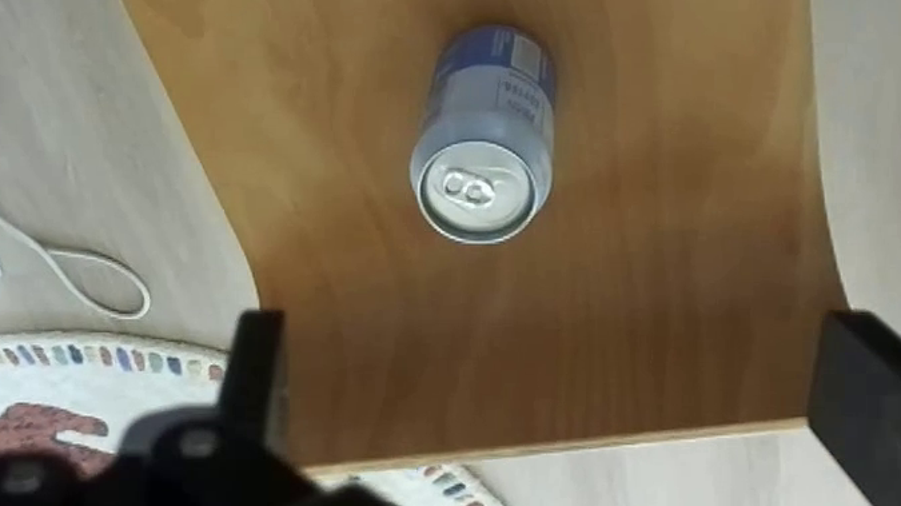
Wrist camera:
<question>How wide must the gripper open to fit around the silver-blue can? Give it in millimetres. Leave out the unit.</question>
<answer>65</answer>
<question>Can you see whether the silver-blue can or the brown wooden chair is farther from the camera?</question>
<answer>brown wooden chair</answer>
